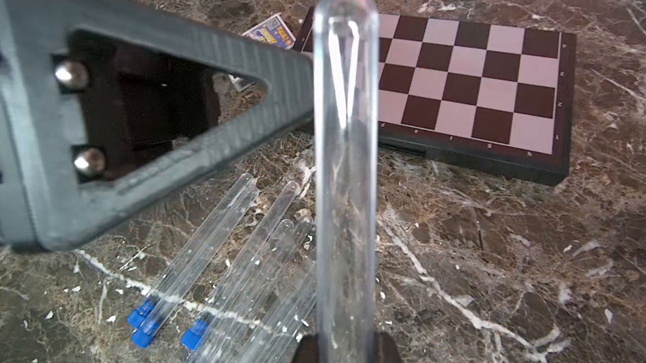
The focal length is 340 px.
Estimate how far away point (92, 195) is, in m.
0.087
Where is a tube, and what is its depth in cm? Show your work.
Pixel: (349, 251)
Edges: (316, 218), (375, 218)
Apparent span = 375 − 316 = 59 px
Real span ≈ 1.3 cm
Depth = focal length × real span / apparent span = 340 × 1.3 / 59 = 7.5 cm
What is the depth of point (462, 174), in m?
0.320
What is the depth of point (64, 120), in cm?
8.5
